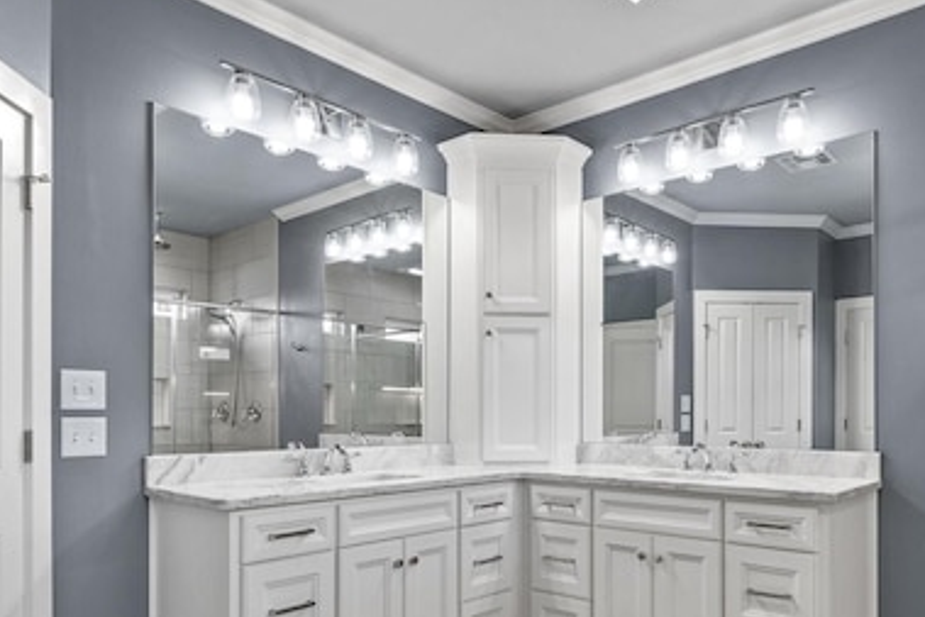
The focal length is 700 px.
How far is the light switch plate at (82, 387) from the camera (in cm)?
218.4
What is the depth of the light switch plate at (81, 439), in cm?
217.8
